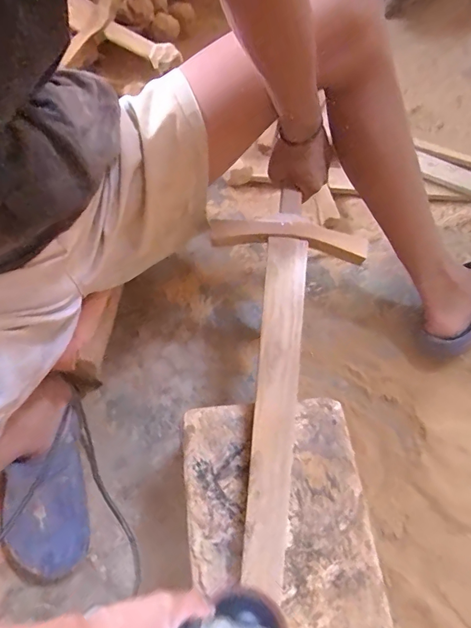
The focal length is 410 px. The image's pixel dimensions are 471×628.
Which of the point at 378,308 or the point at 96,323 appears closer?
the point at 96,323

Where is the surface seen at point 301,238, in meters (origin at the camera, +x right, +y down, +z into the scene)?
(0.093, -0.108, 0.580)

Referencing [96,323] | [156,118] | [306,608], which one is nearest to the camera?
[306,608]

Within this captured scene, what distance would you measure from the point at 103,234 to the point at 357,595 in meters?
0.502

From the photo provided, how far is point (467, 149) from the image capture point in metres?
1.058

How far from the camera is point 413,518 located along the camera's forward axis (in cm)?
64.9

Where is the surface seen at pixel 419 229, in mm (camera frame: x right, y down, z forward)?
(272, -125, 601)

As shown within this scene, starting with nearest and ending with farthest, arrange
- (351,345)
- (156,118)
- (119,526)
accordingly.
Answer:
(156,118)
(119,526)
(351,345)

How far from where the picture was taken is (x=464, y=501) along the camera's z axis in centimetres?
64.7

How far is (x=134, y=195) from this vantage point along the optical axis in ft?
1.634

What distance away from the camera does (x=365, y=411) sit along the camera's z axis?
0.717 metres

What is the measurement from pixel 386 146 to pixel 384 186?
0.183 ft

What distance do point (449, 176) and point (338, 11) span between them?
0.469 metres

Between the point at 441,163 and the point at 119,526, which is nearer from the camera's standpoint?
the point at 119,526

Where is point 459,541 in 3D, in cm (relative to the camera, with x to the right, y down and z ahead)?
(33.7, 34.2, 61.3)

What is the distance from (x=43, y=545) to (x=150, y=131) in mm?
559

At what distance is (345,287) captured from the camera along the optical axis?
82.7 cm

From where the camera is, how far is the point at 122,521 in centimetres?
61.6

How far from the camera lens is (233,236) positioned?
60.4 cm

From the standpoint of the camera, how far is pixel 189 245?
0.847 m

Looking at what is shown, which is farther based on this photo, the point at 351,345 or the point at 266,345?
the point at 351,345

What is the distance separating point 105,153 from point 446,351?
2.104 feet

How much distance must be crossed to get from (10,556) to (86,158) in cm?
56.8
